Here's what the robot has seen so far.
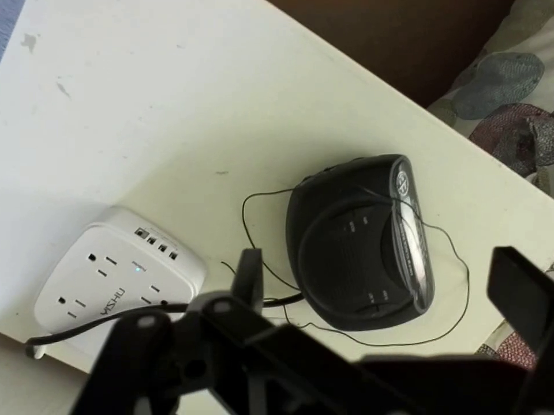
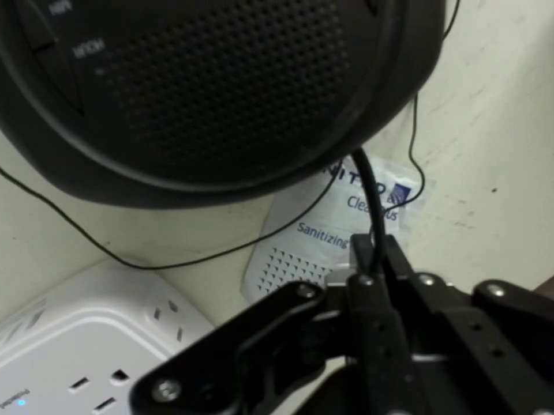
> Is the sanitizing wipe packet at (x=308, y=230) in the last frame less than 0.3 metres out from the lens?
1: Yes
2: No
1
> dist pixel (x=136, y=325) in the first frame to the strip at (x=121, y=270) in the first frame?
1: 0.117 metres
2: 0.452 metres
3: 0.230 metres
3
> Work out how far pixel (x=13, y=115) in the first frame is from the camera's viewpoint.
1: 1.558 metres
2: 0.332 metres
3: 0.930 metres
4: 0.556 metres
2
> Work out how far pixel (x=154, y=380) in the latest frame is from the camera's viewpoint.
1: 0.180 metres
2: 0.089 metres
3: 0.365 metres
2
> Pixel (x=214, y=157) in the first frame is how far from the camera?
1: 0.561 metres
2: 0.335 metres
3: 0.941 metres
2
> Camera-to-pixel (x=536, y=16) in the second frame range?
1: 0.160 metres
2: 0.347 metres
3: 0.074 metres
1
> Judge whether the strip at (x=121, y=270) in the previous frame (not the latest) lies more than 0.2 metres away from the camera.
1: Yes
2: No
1
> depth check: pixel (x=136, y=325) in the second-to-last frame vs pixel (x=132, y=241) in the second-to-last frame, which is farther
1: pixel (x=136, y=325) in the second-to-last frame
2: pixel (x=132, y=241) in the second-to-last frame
2
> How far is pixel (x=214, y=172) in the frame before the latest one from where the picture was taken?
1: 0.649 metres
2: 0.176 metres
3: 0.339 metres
3
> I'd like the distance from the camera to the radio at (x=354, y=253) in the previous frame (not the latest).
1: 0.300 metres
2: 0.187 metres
1
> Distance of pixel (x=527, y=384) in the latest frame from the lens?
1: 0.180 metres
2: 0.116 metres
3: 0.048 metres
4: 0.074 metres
4
